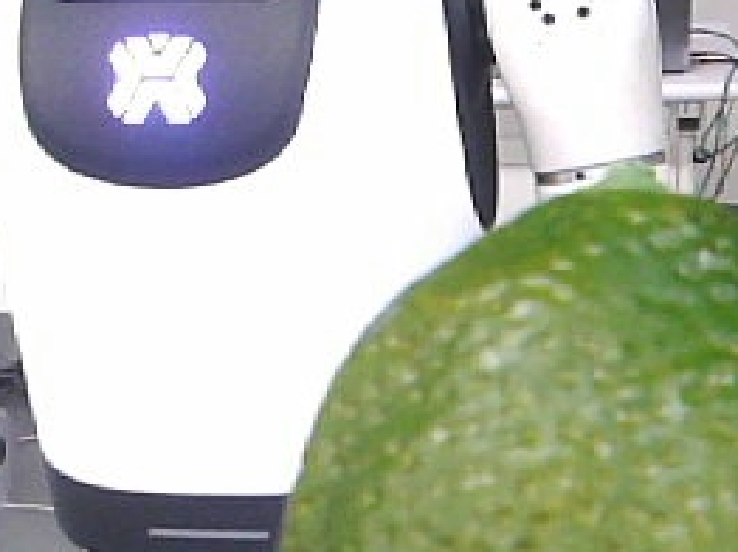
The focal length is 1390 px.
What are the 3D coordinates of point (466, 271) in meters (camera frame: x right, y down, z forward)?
(0.008, 0.000, 0.115)

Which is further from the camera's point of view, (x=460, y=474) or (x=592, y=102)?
(x=592, y=102)

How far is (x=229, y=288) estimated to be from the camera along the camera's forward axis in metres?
0.81

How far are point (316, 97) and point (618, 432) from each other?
0.70 m

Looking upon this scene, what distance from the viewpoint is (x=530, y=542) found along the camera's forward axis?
0.317ft

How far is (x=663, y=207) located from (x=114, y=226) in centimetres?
72.5

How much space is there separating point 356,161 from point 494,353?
703 mm

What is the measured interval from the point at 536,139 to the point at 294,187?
154 millimetres

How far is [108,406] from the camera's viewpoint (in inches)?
33.76

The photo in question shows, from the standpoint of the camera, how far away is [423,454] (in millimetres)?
103

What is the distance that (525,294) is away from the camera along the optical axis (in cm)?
10.7

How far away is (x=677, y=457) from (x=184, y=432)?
2.509 feet

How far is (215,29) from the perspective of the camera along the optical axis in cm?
80.0

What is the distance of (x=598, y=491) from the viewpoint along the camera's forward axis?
97mm

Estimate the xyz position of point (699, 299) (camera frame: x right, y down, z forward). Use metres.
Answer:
(0.026, 0.002, 0.106)

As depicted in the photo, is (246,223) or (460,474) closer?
(460,474)

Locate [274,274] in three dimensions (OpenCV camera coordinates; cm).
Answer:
(-5.3, 0.0, 81.1)

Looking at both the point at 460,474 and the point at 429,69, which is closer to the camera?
the point at 460,474

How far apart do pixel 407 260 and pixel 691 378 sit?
72.3cm

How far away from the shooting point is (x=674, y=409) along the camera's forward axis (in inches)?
3.93

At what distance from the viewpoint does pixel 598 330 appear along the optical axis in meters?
0.10
